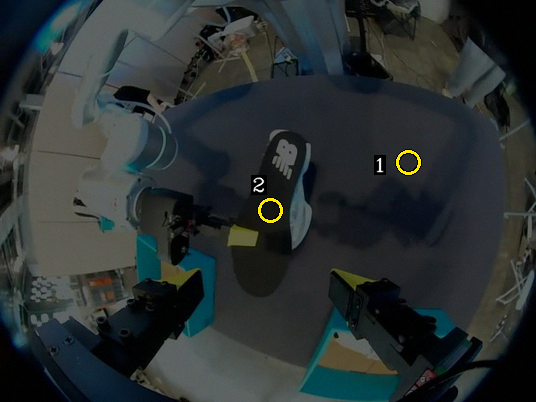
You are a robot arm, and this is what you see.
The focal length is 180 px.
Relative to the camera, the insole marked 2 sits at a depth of 240 millimetres.
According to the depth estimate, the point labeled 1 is 331 millimetres from the camera.
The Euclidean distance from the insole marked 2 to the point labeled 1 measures 385 millimetres.
